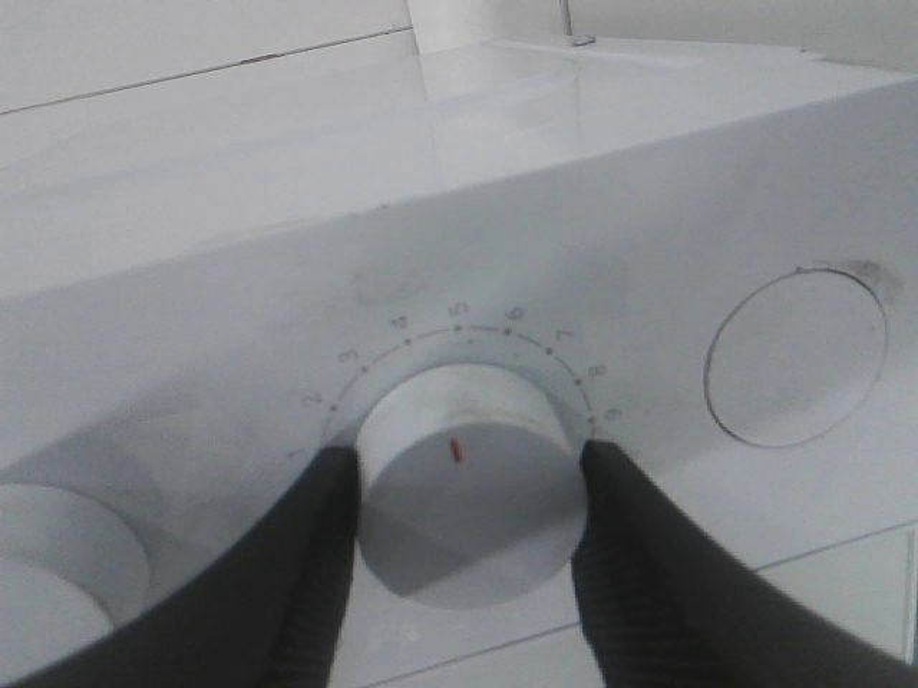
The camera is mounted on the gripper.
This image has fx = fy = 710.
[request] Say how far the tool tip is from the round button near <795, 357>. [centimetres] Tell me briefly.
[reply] Around 6.5 centimeters, I'd say.
